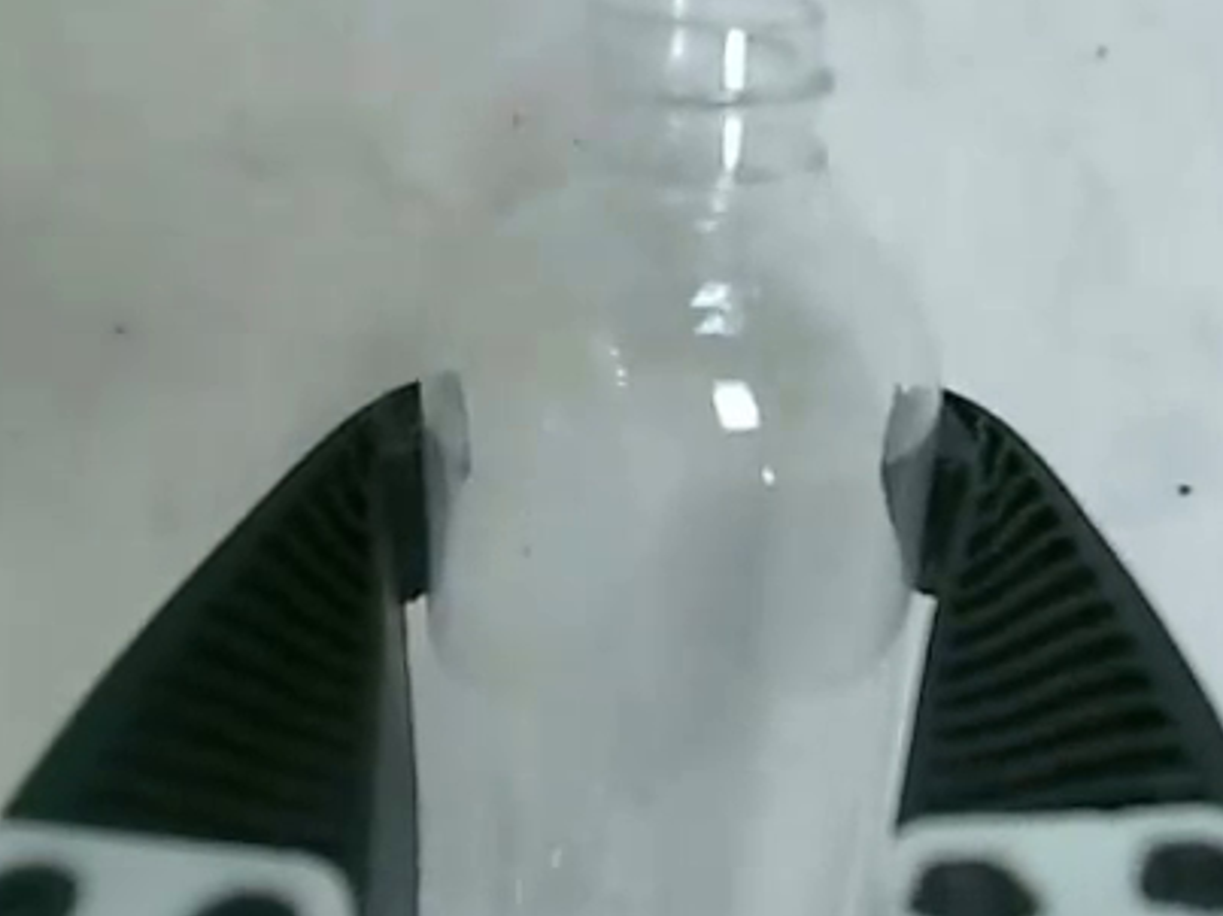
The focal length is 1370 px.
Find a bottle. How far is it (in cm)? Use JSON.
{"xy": [678, 404], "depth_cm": 12.8}
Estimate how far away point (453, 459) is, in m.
0.128
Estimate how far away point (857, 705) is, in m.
0.139
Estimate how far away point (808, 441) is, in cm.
12.9
